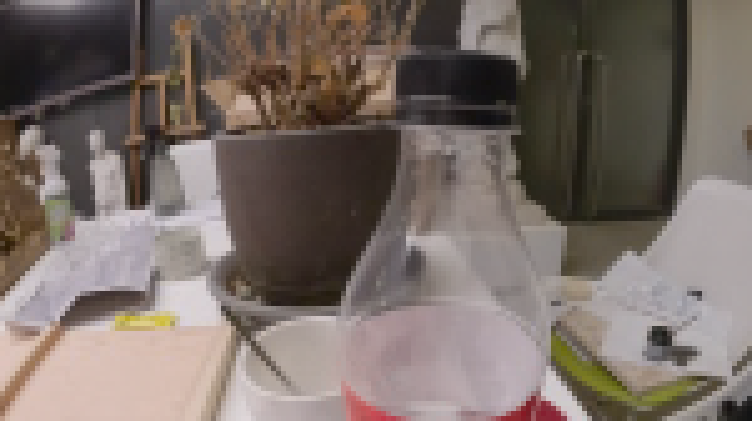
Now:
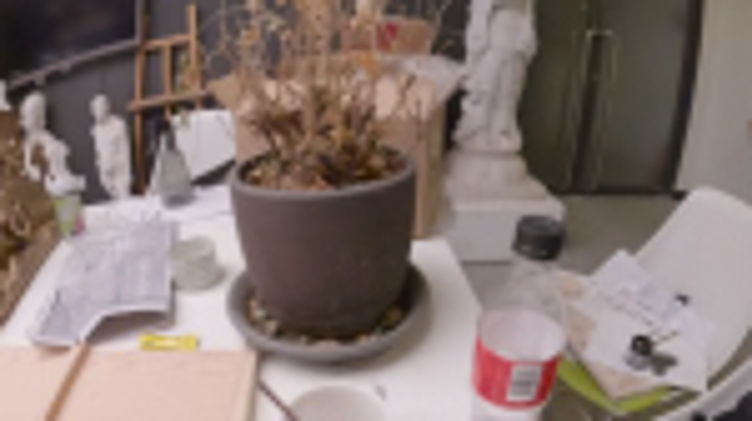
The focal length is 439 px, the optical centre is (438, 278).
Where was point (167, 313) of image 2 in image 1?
[147, 295]
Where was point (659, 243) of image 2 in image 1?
[665, 240]
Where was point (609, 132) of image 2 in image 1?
[605, 156]
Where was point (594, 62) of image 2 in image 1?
[585, 86]
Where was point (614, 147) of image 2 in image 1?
[611, 171]
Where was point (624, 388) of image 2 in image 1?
[645, 382]
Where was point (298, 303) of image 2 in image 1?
[281, 262]
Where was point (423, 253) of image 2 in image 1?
[421, 239]
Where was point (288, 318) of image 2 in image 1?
[270, 285]
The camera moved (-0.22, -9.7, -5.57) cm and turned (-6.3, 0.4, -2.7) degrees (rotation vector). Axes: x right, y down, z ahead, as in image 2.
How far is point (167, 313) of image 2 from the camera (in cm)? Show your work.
Same point in image 1: (147, 295)
Lens distortion: too large to triangulate
Estimated depth ≈ 54.7 cm
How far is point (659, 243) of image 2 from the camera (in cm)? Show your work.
Same point in image 1: (665, 240)
Lens distortion: too large to triangulate
Estimated depth ≈ 118.6 cm
